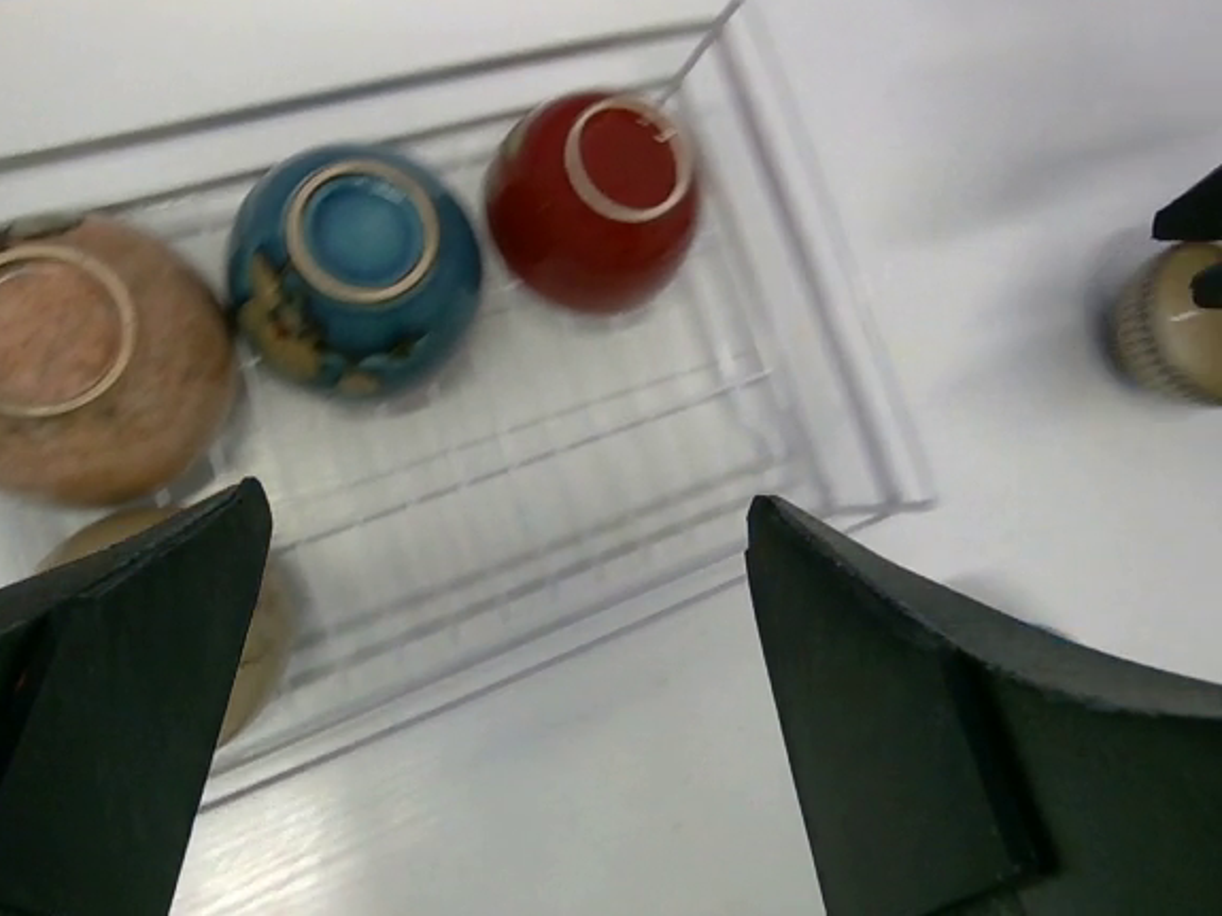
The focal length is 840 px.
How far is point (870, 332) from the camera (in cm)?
53.1
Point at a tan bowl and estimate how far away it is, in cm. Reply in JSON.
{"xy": [1167, 341], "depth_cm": 51.4}
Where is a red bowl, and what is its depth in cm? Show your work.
Position in the image: (591, 183)
Edge pixels: (590, 92), (590, 311)
Apparent span = 311 − 92 = 219 px
True span ≈ 10.5 cm
Depth = focal length × true span / apparent span = 840 × 10.5 / 219 = 40.3 cm
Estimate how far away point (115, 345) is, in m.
0.317
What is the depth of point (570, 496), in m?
0.465
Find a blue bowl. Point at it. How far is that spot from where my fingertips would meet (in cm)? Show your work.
Where the fingertips would meet: at (505, 510), depth ≈ 14.9 cm
Blue bowl: at (355, 256), depth ≈ 34.3 cm
Ahead = object depth − fingertip depth = 34.3 − 14.9 = 19.4 cm
Right of the fingertips ≈ -6.9 cm
Down from the fingertips ≈ -8.2 cm
Straight-line distance = √(ahead² + right² + down²) = √(19.4² + (-6.9)² + (-8.2)²) = 22.2 cm
